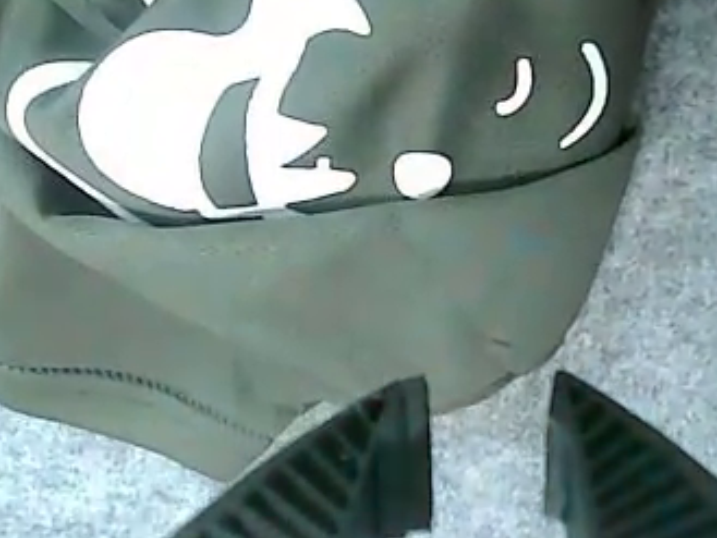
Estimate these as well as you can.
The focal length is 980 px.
Find the difference in distance from the camera, the spot at pixel column 107, row 530 versus the dark green shirt at column 338, row 216.
A) 7.9 cm
B) 5.1 cm
A
Please tell me the depth of the spot at pixel column 482, row 332 as seen from the camera.
A) 38.0 cm
B) 73.6 cm
C) 19.6 cm
D) 10.1 cm
C
depth of the spot at pixel column 404, row 118
A) 28.6 cm
B) 17.4 cm
C) 46.9 cm
B
Find the depth of the spot at pixel column 670, row 9.
A) 4.7 cm
B) 40.4 cm
C) 19.7 cm
D) 9.6 cm
C
how far between the spot at pixel column 404, row 118 and the dark green shirt at column 338, row 216
A) 4.8 cm
B) 1.1 cm
C) 2.3 cm
C
